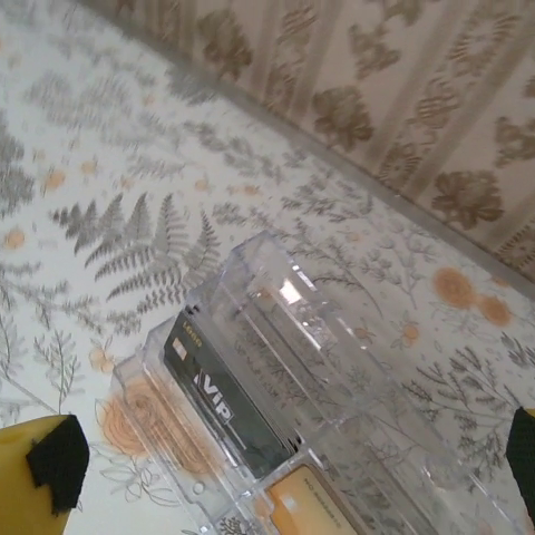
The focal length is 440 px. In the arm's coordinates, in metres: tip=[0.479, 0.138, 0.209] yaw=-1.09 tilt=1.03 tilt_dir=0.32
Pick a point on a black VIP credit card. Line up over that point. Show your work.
Black VIP credit card: at (225, 406)
Going straight down, the gripper lands at: (213, 504)
Error right in the image ≈ -0.002 m
Error up in the image ≈ 0.042 m
Image right, in the arm's axes = (cos(yaw), sin(yaw)) = (cos(-1.09), sin(-1.09)) = (0.462, -0.887)
Image up, in the arm's axes = (-sin(yaw), cos(yaw)) = (0.887, 0.462)
Move = error right × image right + error up × image up = -0.002 × (0.462, -0.887) + 0.042 × (0.887, 0.462) = (0.036, 0.021) m
Goal = tip + move = (0.479, 0.138) + (0.036, 0.021) = (0.515, 0.159) m
Distance to move = √(0.036² + 0.021²) = 0.042 m
Lined up before moving (within 0.02 m)? 0.042 ≥ 0.02, so no
